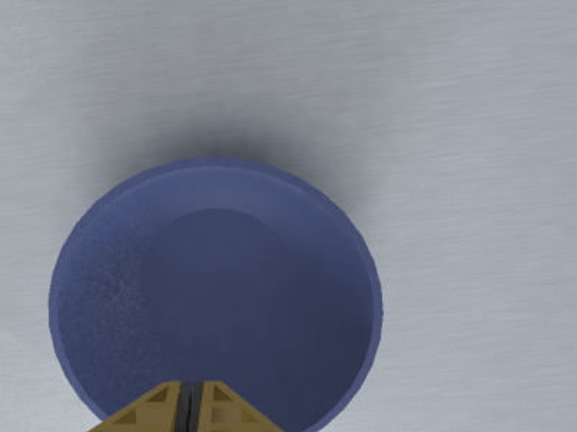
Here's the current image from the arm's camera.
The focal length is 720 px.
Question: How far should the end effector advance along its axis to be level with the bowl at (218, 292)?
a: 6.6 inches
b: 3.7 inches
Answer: b: 3.7 inches

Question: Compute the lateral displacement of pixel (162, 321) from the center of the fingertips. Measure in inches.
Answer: 0.7 inches to the left

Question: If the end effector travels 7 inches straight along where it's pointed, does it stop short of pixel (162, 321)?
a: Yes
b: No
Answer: b: No

